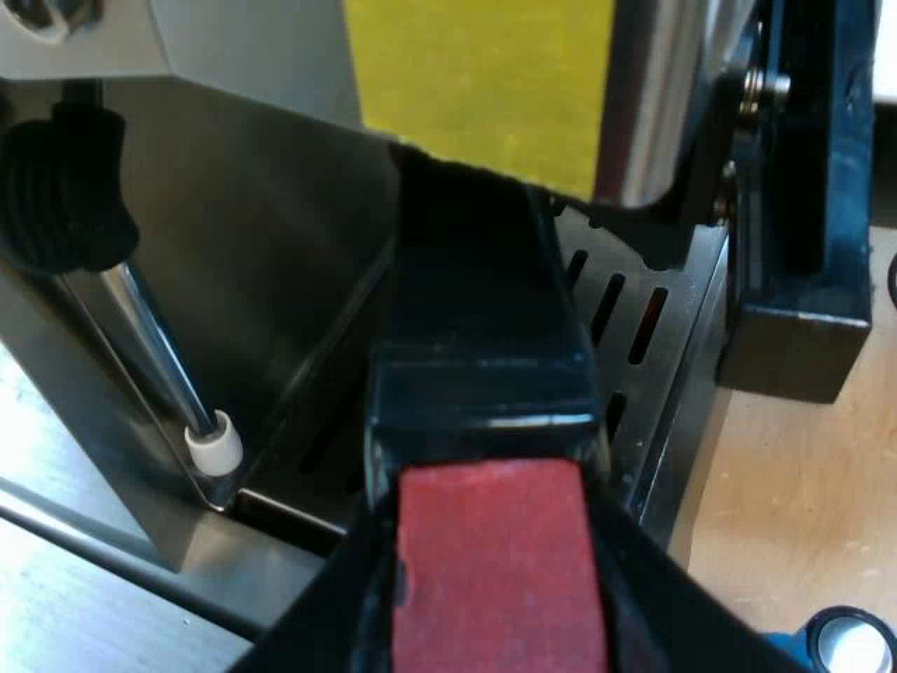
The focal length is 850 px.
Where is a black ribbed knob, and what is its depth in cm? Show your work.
Location: (63, 188)
Opposite edges: (64, 98), (71, 271)
Size in pixels = sqrt((71 - 64)**2 + (271 - 98)**2) = 173 px
Actual size ~ 3.0 cm
Depth = focal length * actual size / size in pixels = 850 * 3.0 / 173 = 14.7 cm
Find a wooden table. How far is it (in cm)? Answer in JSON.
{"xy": [785, 505], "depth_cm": 31.2}
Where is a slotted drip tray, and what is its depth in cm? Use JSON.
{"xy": [630, 317], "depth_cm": 29.3}
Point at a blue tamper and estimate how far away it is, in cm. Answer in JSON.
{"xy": [841, 644], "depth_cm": 21.2}
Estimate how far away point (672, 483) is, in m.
0.26
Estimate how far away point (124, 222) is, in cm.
16.0
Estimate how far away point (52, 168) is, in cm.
14.6
